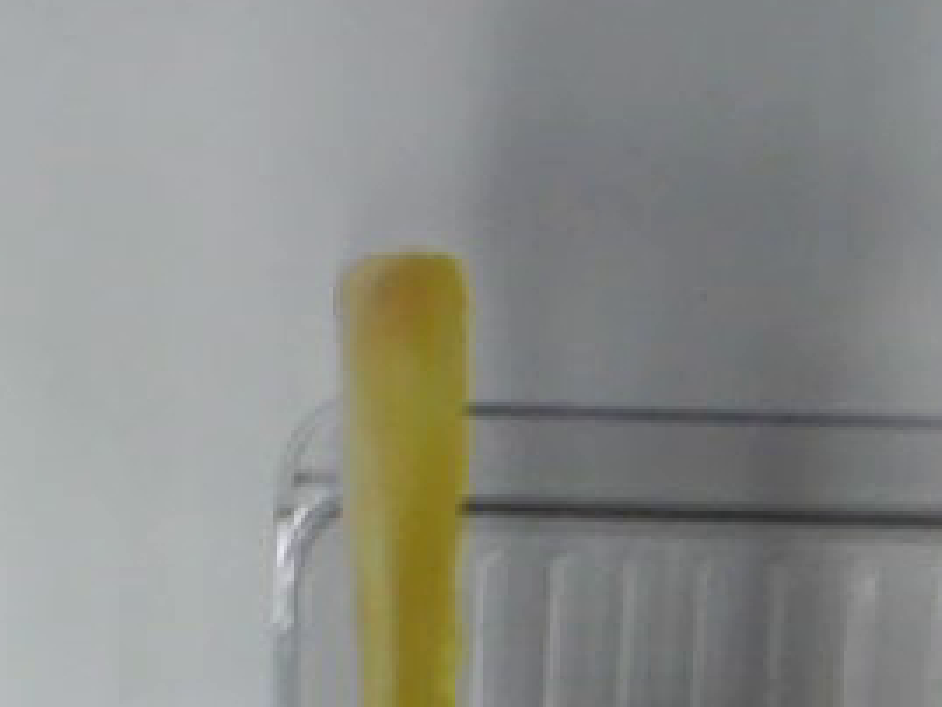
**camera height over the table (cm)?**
approx. 26 cm

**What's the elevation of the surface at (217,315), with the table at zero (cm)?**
approx. 0 cm

